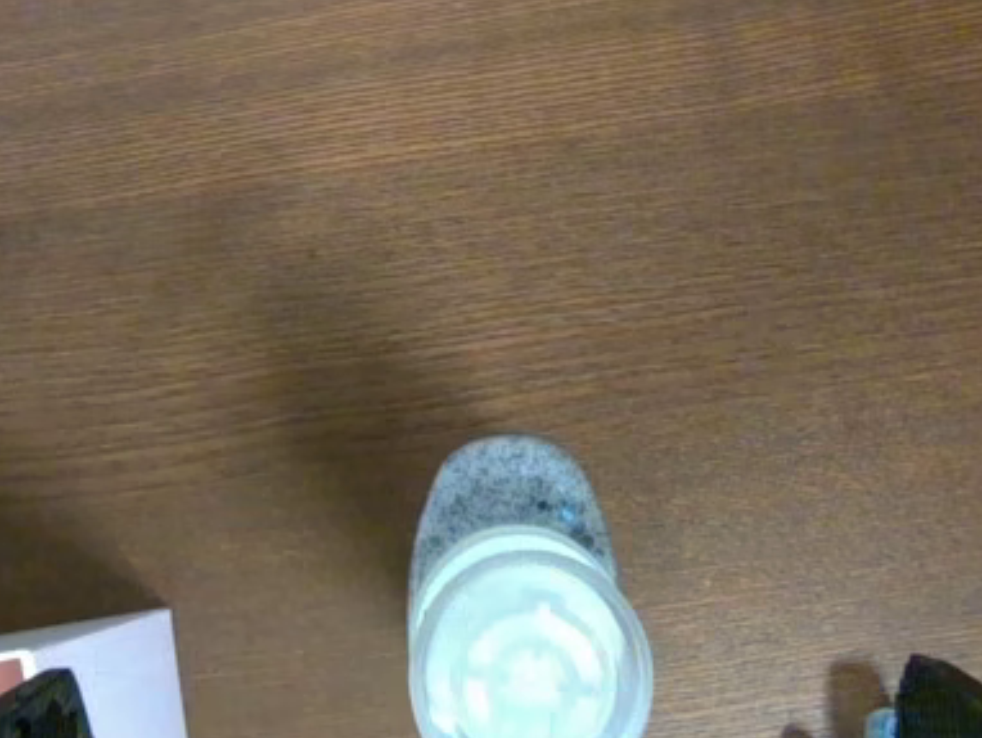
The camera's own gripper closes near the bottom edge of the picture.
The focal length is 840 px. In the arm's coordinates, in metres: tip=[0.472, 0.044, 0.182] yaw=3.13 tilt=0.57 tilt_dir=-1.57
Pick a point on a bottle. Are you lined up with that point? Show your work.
Bottle: pixel (528, 633)
Going straight down, the gripper lands at: (462, 657)
Error right in the picture ≈ 0.011 m
Error up in the picture ≈ 0.004 m
Picture right, in the arm's axes = (cos(yaw), sin(yaw)) = (cos(3.13), sin(3.13)) = (-1.000, 0.012)
Picture up, in the arm's axes = (-sin(yaw), cos(yaw)) = (-0.012, -1.000)
Move = error right * picture right + error up * picture up = 0.011 * (-1.000, 0.012) + 0.004 * (-0.012, -1.000) = (-0.011, -0.004) m
New position = tip + move = (0.472, 0.044) + (-0.011, -0.004) = (0.461, 0.040) m
Length of the move = sqrt((-0.011)^2 + (-0.004)^2) = 0.012 m
Lined up (within 0.02 m)? 0.012 < 0.02, so yes
